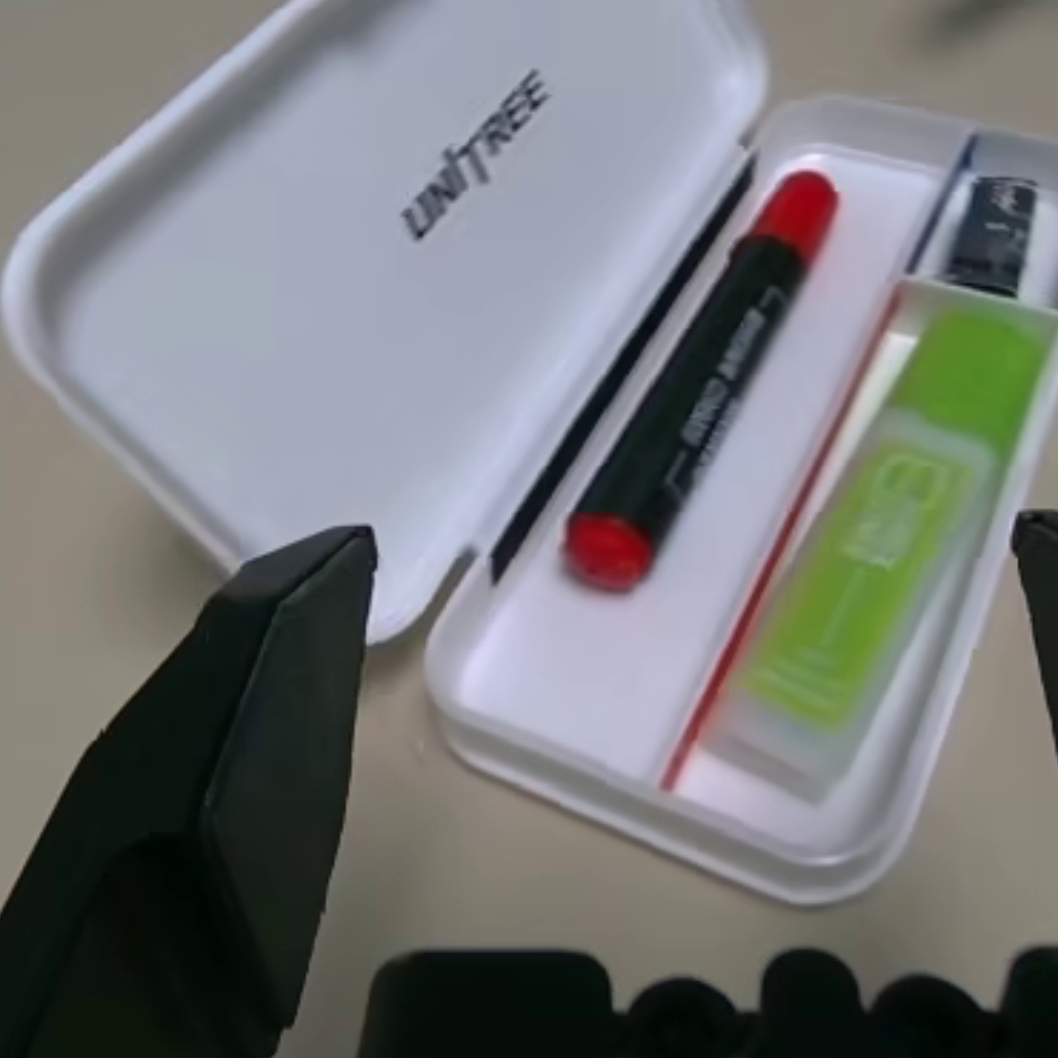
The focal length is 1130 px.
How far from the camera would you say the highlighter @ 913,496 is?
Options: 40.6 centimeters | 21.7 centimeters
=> 21.7 centimeters
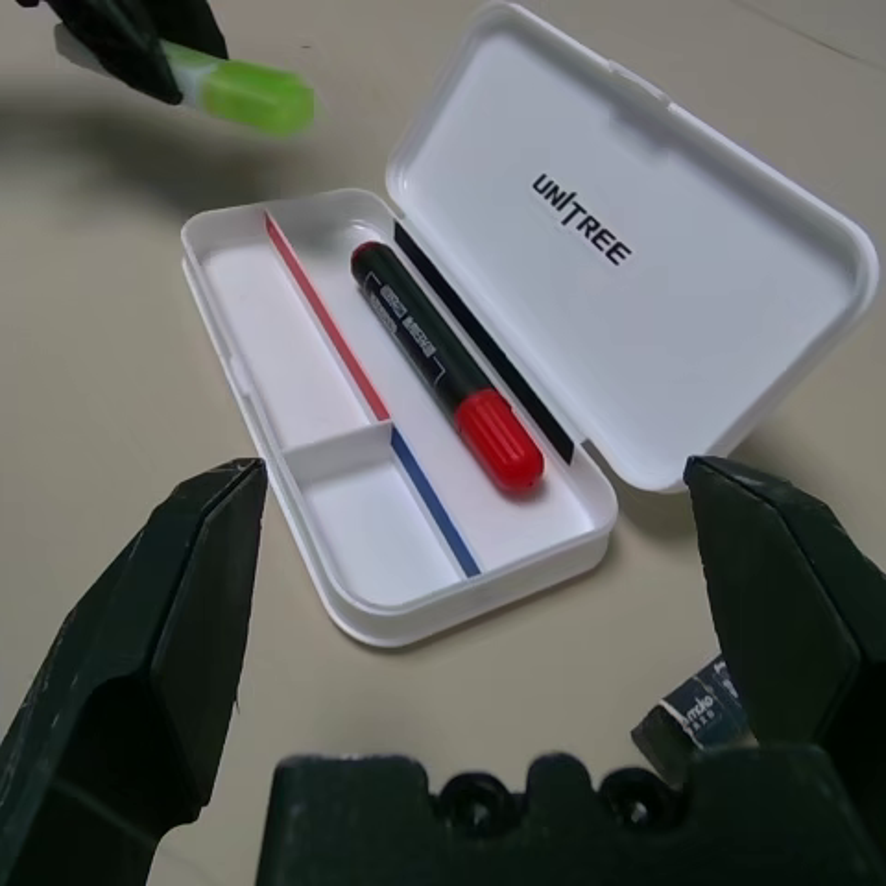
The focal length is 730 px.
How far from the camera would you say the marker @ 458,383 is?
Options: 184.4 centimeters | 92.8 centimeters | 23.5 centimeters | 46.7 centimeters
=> 23.5 centimeters
